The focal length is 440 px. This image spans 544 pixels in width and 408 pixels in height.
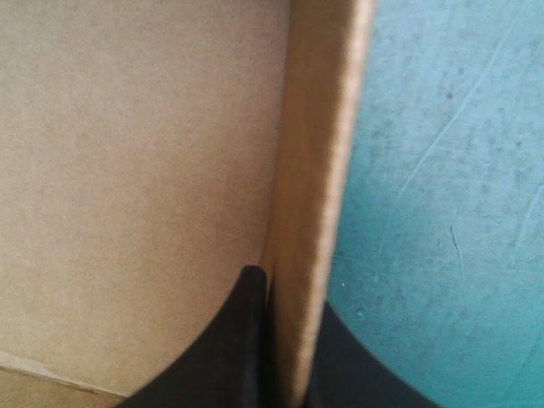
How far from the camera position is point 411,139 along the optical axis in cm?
16.2

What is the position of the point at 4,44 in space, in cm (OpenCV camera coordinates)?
(-9.7, -5.8, 15.9)

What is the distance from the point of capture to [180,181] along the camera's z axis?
0.166 meters

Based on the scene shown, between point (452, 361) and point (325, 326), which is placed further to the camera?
point (452, 361)

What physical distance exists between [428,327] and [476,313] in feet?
0.063

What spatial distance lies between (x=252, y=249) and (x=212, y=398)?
0.106 meters

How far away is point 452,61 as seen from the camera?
15.6cm

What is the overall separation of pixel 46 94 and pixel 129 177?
0.139 feet

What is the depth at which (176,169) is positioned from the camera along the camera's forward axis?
16.5 centimetres

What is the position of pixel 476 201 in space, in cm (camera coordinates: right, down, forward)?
(7.6, -0.1, 16.5)

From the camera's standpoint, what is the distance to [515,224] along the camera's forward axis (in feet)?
0.545

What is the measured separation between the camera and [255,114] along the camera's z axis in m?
0.159

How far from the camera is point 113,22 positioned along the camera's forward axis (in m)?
0.155

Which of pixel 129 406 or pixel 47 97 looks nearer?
pixel 129 406

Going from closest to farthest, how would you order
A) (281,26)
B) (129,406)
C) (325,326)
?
(129,406)
(325,326)
(281,26)

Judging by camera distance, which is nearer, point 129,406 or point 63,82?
point 129,406

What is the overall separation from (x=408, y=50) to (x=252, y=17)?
57 mm

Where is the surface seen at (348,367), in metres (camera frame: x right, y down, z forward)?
(0.013, 0.027, 0.075)

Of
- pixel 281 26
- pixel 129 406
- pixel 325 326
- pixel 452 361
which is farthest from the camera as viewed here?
pixel 452 361

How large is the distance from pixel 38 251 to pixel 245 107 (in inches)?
3.99

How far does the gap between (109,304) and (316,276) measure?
0.128m

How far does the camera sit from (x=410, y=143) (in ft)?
0.534

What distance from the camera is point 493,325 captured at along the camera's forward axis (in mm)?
175
